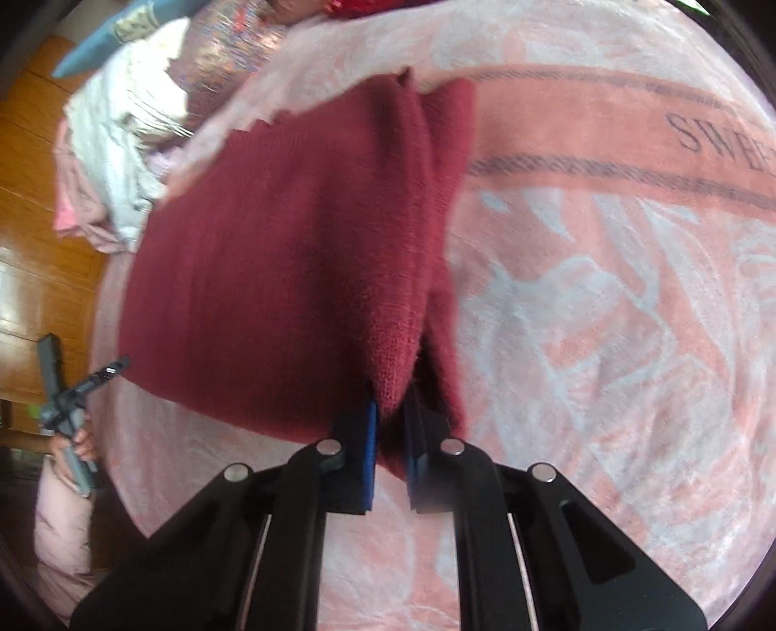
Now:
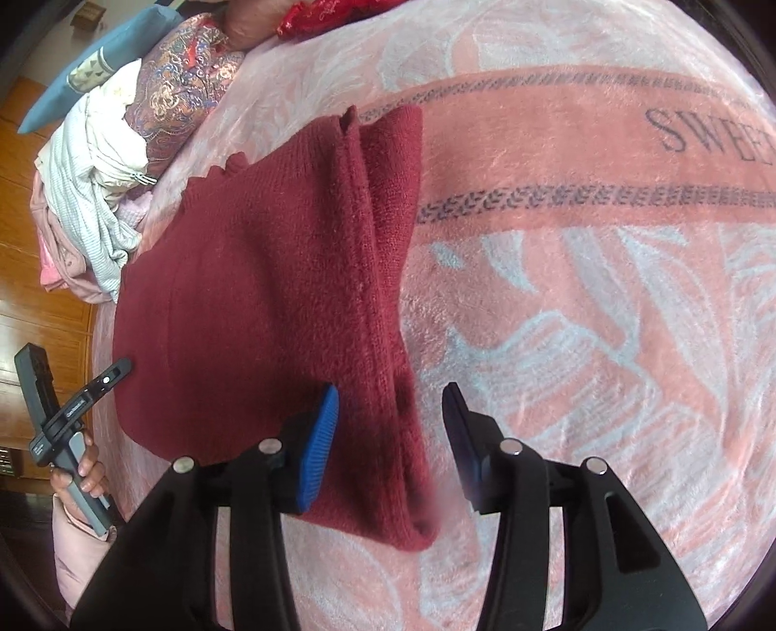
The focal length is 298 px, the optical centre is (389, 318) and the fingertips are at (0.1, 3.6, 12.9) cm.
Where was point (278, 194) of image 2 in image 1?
[330, 141]
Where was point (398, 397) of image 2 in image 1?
[441, 314]
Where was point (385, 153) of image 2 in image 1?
[441, 111]
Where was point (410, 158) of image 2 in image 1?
[464, 118]
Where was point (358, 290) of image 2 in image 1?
[413, 221]
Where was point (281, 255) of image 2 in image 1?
[329, 197]
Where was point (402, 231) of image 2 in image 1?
[455, 178]
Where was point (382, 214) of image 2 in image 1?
[438, 162]
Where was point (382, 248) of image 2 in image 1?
[437, 190]
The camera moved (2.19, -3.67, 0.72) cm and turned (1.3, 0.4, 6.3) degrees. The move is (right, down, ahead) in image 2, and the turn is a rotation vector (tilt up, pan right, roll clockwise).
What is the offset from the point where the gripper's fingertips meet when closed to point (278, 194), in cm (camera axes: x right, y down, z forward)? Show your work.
In image 1: (330, 141)
Lens distortion: too large to triangulate
Estimated depth ≈ 17.6 cm
Right of the camera ≈ -7.4 cm
Down from the camera ≈ -8.2 cm
Offset = (right, down, depth) − fingertips = (-7.4, -8.2, 17.6) − (0.1, 3.6, 12.9) = (-7.5, -11.8, 4.7) cm
Between the fingers? no
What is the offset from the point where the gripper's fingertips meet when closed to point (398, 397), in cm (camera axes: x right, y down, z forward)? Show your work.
In image 1: (441, 314)
Lens distortion: small
Corrected for the turn = (441, 314) rotated by (-1.3, -0.4, -6.3) degrees = (438, 315)
Parallax in y = 315 − 397 = -82 px
Pixels from centre = 315 − 318 = -3 px
Depth = (focal length × move down − pixels from centre × move ahead) / parallax = (298 × (-3.67) − (-3) × 0.72) / (-82) = (-1093.66 − (-2.16)) / (-82) = -1091.5 / (-82) = 13.3 cm
Right of the camera = (x − centre x) × depth / focal length = (398 − 389) × 13.3 / 298 = 0.4 cm
Down from the camera = (y − centre y) × depth / focal length = (397 − 318) × 13.3 / 298 = 3.5 cm
Offset = (right, down, depth) − fingertips = (0.4, 3.5, 13.3) − (0.1, 3.6, 12.9) = (0.3, -0.1, 0.4) cm
Between the fingers? yes
